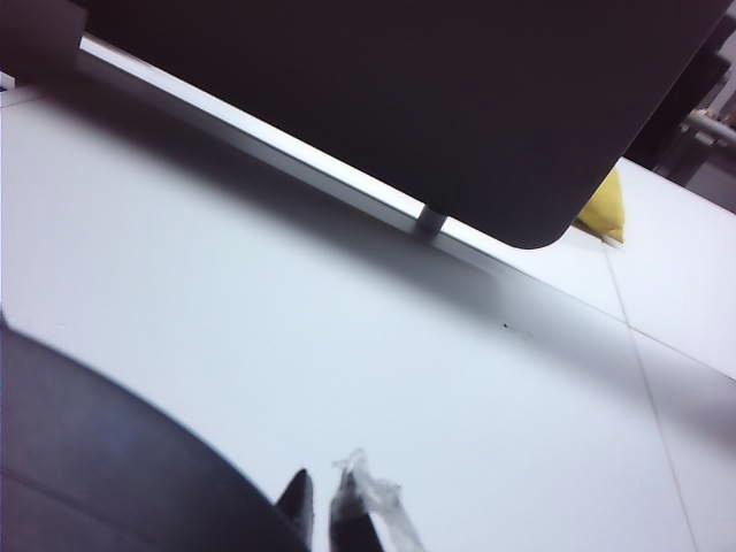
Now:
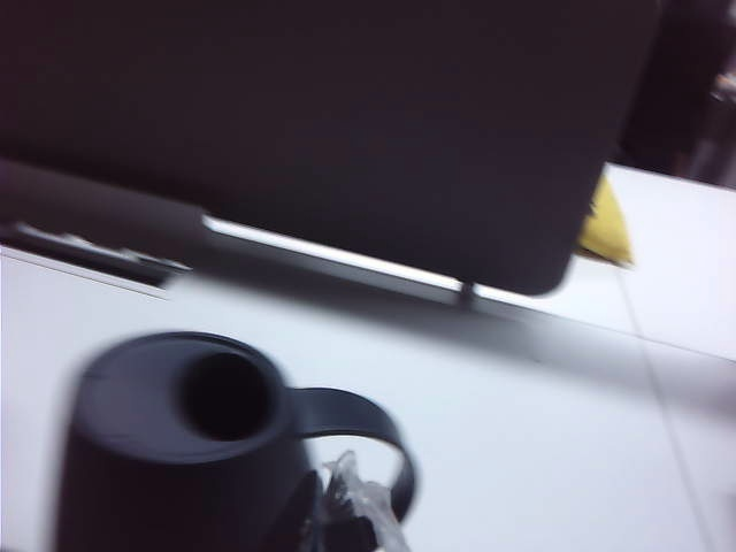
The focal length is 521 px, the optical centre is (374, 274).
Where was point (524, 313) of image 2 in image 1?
[495, 264]
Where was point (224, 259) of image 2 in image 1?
[101, 94]
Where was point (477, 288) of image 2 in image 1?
[447, 222]
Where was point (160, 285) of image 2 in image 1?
out of view
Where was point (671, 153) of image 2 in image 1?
hidden
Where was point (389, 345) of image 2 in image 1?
[315, 263]
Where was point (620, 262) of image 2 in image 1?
[605, 237]
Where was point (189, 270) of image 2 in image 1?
[38, 91]
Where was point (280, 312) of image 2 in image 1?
[162, 180]
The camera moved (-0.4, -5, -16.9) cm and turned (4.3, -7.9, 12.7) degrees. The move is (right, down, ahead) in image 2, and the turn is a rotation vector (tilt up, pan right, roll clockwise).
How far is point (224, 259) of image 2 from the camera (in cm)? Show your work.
Same point in image 1: (101, 94)
Lens distortion: small
Corrected for the turn = (101, 94) rotated by (-4.3, 7.9, -12.7) degrees = (165, 197)
Parallax in y = 197 - 259 = -62 px
Pixels from centre = 197 - 274 = -77 px
Depth = (focal length × move down - pixels from centre × move ahead) / parallax = (521 × (-5) - (-77) × (-16.9)) / (-62) = (-2605 - 1301.3) / (-62) = -3906.3 / (-62) = 63.0 cm
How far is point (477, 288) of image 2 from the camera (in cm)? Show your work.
Same point in image 1: (447, 222)
Lens distortion: small
Corrected for the turn = (447, 222) rotated by (-4.3, 7.9, -12.7) degrees = (512, 237)
Parallax in y = 237 - 288 = -51 px
Pixels from centre = 237 - 274 = -37 px
Depth = (focal length × move down - pixels from centre × move ahead) / parallax = (521 × (-5) - (-37) × (-16.9)) / (-51) = (-2605 - 625.3) / (-51) = -3230.3 / (-51) = 63.3 cm
